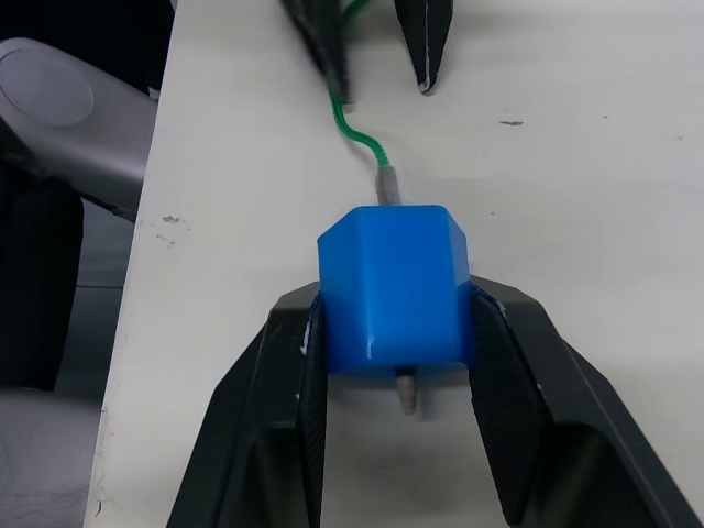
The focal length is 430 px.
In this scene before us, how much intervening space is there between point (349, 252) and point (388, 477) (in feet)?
0.152

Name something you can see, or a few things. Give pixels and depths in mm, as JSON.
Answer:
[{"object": "blue block", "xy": [395, 296], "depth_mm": 78}]

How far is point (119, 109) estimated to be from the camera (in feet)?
0.990

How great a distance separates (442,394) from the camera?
0.304 feet

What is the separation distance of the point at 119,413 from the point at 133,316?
0.072 feet

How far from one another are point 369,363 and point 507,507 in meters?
0.033

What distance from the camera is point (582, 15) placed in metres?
0.136

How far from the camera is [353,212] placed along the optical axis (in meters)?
0.083

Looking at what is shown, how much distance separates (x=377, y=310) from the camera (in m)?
0.077

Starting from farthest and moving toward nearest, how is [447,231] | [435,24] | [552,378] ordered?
[435,24] → [447,231] → [552,378]

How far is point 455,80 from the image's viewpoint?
0.413 ft

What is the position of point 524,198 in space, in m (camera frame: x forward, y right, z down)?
(0.111, 0.045, -0.016)

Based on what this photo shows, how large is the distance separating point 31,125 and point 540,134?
0.315 metres

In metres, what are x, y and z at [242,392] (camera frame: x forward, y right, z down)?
(0.064, -0.016, 0.020)

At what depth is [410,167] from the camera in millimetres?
115

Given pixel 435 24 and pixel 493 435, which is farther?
pixel 435 24

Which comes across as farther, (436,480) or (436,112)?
(436,112)

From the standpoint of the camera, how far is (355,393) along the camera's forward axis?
3.68 inches
